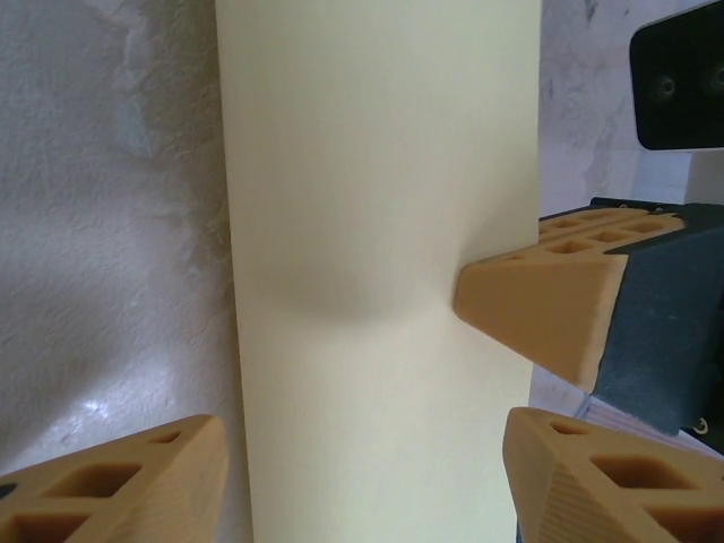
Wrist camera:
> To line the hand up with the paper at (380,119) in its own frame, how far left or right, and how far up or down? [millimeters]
right 4mm, up 59mm
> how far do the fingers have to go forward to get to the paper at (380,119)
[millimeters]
33mm
